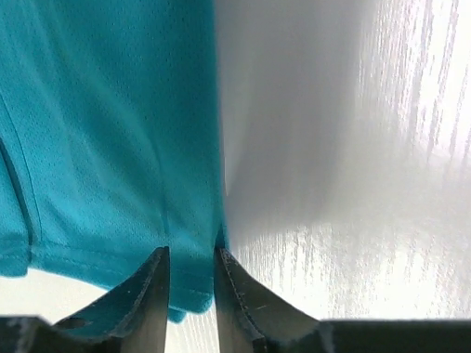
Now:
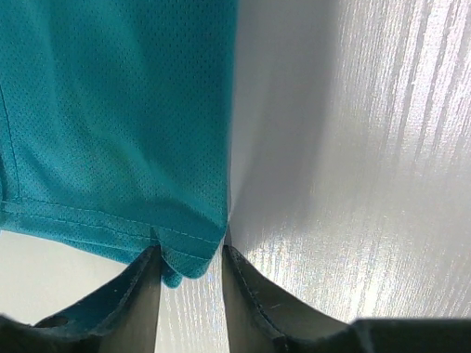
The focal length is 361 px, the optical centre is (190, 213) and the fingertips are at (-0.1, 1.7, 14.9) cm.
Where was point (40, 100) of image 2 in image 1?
[56, 161]
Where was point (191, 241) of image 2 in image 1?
[194, 278]
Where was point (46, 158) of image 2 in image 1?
[64, 208]
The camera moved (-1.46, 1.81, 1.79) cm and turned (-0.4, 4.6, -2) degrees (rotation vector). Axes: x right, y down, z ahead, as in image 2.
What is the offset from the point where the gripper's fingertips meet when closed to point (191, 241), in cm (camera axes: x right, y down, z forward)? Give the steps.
In image 1: (194, 278)
Lens distortion: small
With the camera's turn undone = (194, 278) rotated by (0.4, -4.6, 2) degrees = (163, 275)
Parallax in y = 275 - 241 = 34 px
Pixels from centre = 275 - 213 = 62 px
Depth = (focal length * move down - pixels from centre * move ahead) / parallax = (361 * 1.81 - 62 * 1.79) / 34 = (653.41 - 110.98) / 34 = 542.43 / 34 = 16.0 cm
Right of the camera = (x - centre x) * depth / focal length = (191 - 190) * 16.0 / 361 = 0.0 cm
Down from the camera = (y - centre y) * depth / focal length = (241 - 213) * 16.0 / 361 = 1.2 cm
From the fingertips = (right, down, depth) - fingertips = (0.0, 1.2, 16.0) - (-0.1, 1.7, 14.9) = (0.1, -0.5, 1.1) cm
Would the fingertips close on that exact spot? maybe
